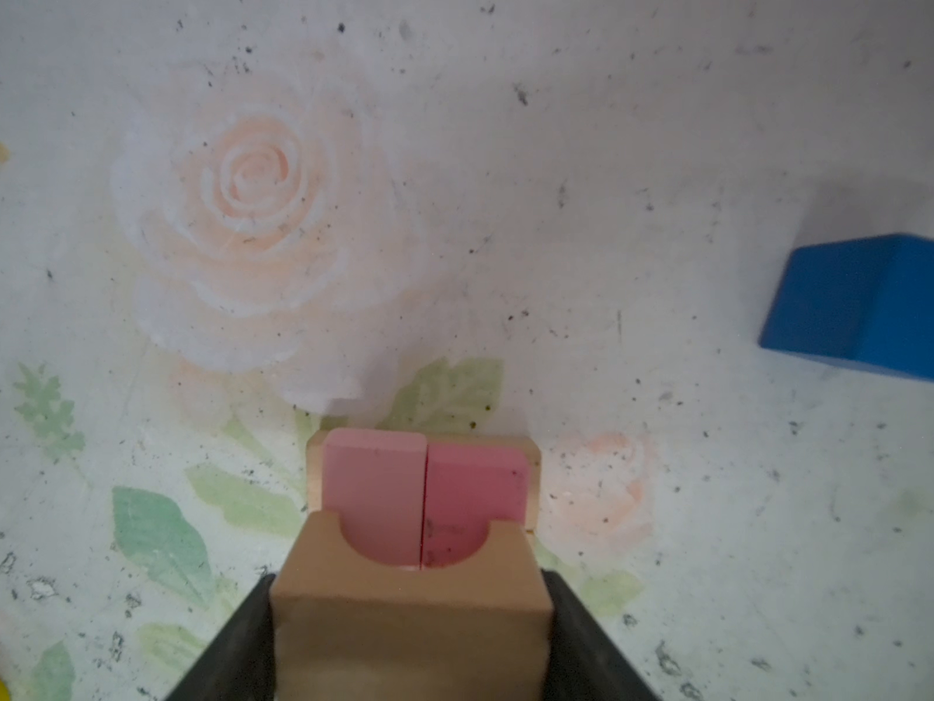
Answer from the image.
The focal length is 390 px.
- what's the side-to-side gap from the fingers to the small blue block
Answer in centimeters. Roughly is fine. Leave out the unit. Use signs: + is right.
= 12
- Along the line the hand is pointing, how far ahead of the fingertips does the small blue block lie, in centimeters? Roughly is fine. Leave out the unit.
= 3
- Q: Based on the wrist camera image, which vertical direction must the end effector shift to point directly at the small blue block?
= up
